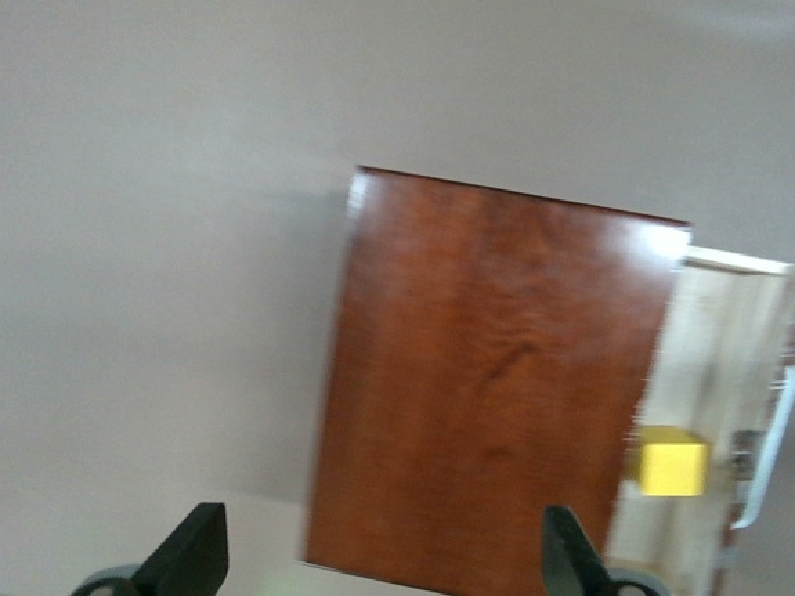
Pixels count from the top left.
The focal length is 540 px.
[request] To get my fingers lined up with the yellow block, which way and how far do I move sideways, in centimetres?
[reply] right by 24.0
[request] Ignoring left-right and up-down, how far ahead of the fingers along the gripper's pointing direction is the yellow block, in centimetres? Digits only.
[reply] 31.1
